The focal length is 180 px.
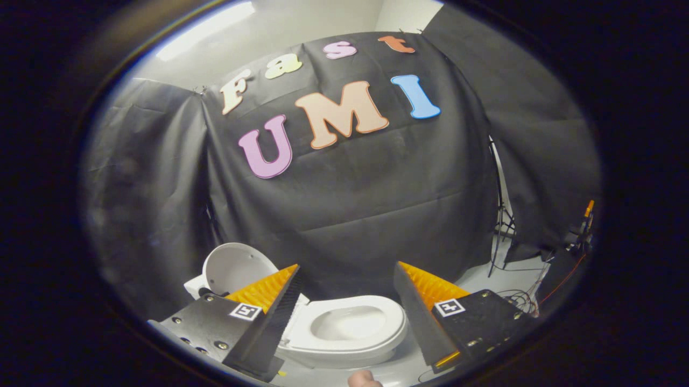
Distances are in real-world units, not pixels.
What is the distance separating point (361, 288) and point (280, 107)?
1.159 metres

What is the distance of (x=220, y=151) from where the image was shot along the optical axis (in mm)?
810

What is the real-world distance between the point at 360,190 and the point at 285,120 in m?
0.547

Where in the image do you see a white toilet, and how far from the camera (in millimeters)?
[344, 330], 444 millimeters

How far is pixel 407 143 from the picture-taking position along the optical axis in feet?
2.349

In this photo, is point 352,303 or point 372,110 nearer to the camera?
point 352,303

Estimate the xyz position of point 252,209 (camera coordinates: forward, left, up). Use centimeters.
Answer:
(84.0, 51.7, -5.7)

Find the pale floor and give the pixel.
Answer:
[484,279]

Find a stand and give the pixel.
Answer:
(503, 220)

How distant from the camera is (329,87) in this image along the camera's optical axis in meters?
0.708

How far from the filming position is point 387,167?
733 mm

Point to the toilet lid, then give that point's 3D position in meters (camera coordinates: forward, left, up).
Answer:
(236, 269), at (0.445, 0.365, -0.254)

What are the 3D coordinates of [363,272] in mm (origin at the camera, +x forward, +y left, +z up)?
(793, -70, -405)

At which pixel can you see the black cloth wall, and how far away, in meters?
[350, 215], 0.771 meters

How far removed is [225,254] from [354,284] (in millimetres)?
641

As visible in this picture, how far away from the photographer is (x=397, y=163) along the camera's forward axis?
0.726 m

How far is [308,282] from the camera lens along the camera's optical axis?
85.3 cm

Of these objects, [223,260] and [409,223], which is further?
[409,223]

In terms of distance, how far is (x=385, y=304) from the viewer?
1.598ft

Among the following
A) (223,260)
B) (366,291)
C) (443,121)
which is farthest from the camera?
(366,291)

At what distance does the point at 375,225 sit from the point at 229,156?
916 millimetres

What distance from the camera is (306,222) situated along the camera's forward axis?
80.8 cm
